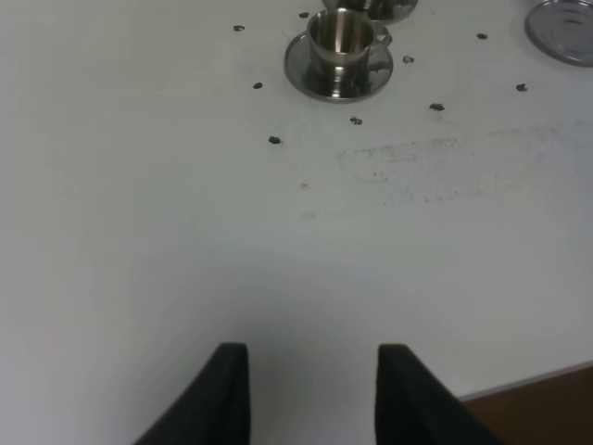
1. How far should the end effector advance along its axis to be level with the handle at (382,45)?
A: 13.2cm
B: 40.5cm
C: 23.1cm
B: 40.5cm
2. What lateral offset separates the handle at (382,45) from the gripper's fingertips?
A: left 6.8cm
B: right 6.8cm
B: right 6.8cm
